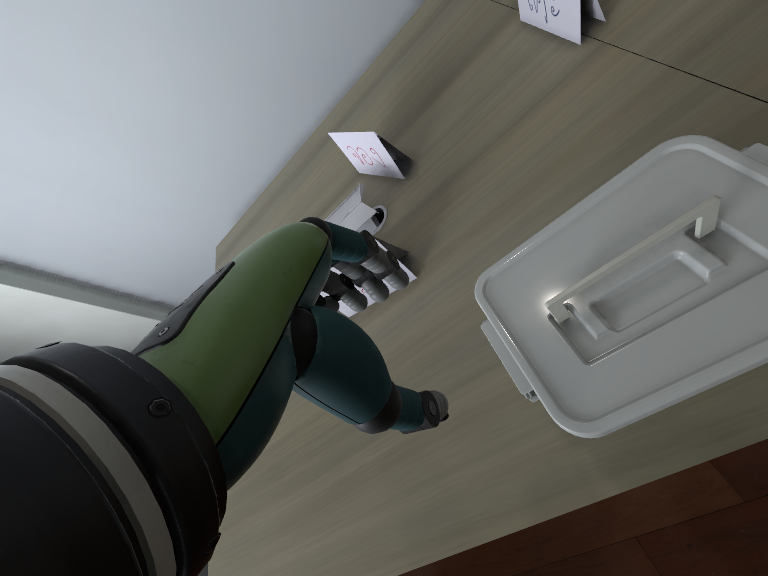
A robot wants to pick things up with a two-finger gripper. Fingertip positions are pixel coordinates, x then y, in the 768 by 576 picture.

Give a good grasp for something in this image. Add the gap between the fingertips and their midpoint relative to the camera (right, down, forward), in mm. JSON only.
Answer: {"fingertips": [[615, 249], [651, 284]], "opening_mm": 42, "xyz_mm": [217, -19, 278]}

